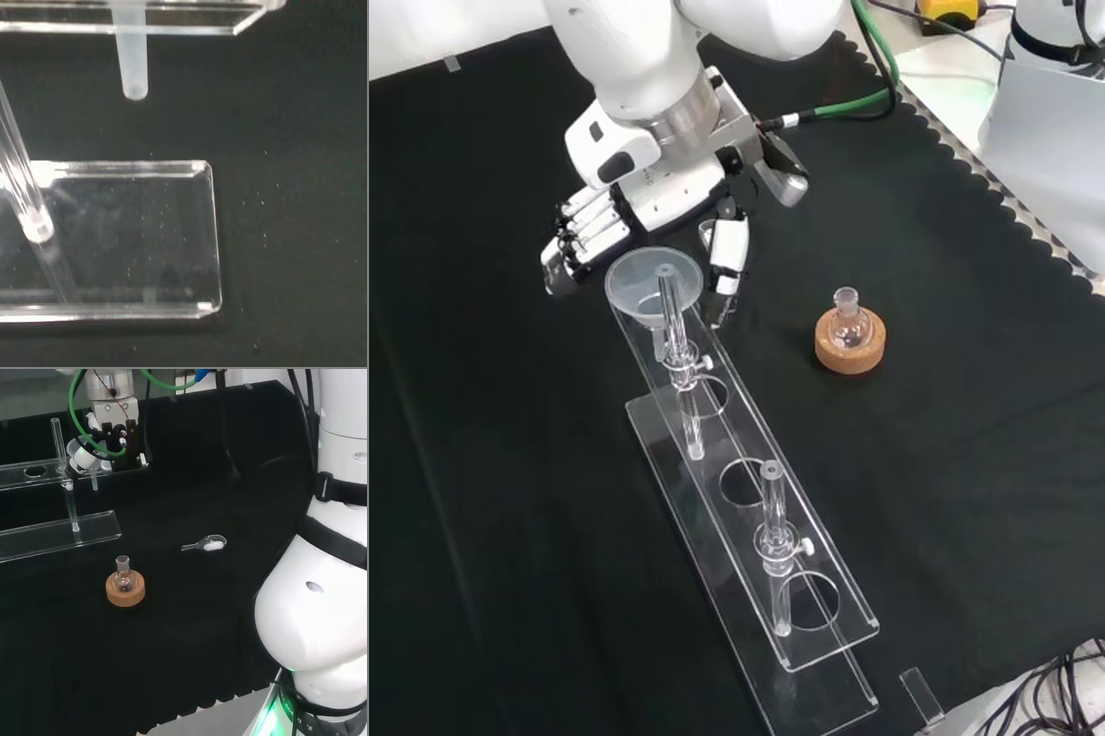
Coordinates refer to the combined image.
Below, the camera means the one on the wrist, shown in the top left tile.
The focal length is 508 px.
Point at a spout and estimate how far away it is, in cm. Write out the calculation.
Location: (132, 59)
Edges: (116, 50), (146, 49)
Apparent size = √((146 - 116)² + (50 - 49)²) = 30 px
Actual size ≈ 1.0 cm
Depth = focal length × actual size / apparent size = 508 × 1.0 / 30 = 16.9 cm
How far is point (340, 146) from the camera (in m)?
0.328
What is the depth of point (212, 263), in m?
0.281
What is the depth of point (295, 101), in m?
0.350
